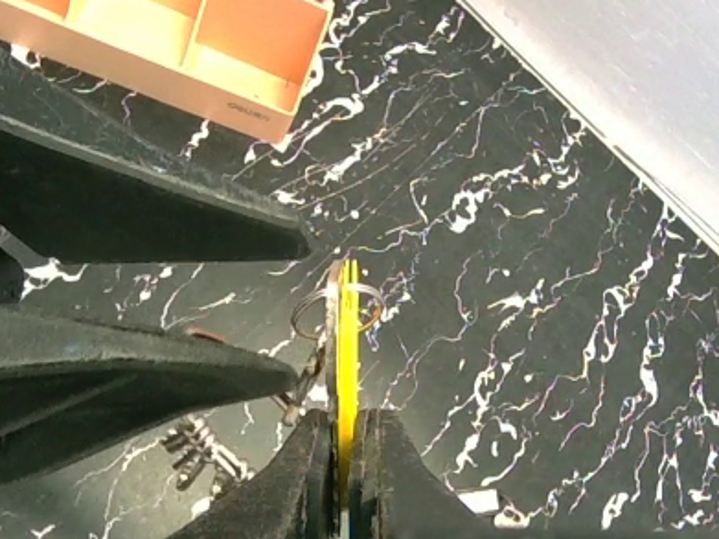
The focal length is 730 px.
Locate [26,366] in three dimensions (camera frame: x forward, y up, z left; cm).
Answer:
(13.3, -1.8, 6.1)

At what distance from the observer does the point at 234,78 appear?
0.580 metres

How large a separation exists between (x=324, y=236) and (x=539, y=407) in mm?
215

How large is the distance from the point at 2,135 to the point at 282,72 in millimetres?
458

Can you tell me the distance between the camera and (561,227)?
640mm

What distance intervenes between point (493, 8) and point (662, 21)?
0.158 m

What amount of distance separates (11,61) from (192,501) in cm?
35.2

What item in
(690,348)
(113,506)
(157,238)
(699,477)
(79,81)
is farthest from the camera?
(690,348)

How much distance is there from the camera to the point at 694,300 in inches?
26.04

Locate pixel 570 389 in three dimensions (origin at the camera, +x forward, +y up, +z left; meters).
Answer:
(0.578, -0.097, -0.173)

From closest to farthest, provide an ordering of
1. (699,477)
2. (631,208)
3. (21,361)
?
(21,361) < (699,477) < (631,208)

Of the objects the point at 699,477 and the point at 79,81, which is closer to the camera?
the point at 79,81

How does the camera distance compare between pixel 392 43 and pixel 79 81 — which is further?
pixel 392 43

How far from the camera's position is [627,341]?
617 millimetres

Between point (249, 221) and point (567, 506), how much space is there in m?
0.448

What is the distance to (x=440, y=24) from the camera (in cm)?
68.5

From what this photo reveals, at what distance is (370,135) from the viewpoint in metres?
0.609

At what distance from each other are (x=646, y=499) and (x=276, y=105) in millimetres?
431

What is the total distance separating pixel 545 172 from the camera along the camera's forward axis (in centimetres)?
66.0

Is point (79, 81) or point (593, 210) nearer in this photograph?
point (79, 81)

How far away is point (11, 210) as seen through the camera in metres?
0.175

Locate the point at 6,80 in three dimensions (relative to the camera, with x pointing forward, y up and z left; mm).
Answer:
(151, 38, 71)

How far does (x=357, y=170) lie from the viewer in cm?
59.1
